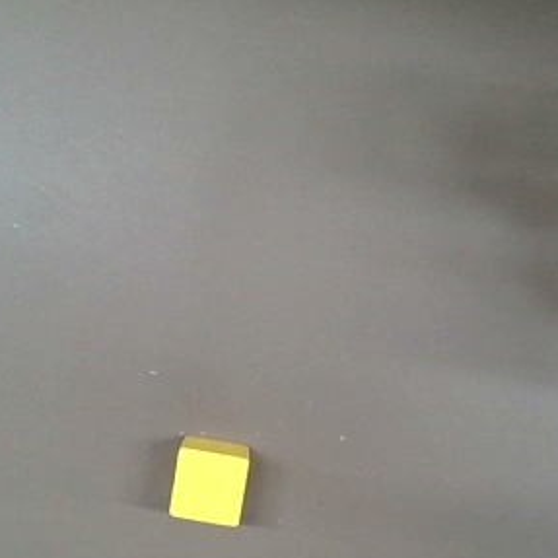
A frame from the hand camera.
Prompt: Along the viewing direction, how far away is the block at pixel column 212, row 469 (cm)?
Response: Close to 52 centimetres.

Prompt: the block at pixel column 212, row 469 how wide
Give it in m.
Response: I'd say 0.05 metres.

